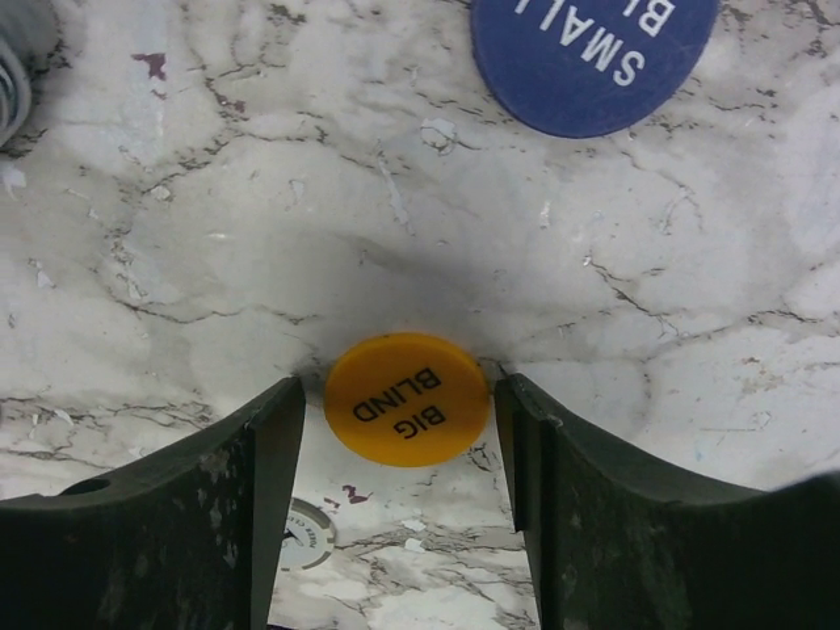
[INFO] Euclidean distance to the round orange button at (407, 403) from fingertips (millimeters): 5
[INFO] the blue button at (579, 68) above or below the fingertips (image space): above
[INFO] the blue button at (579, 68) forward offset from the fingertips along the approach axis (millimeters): 24
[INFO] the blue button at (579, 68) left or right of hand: right
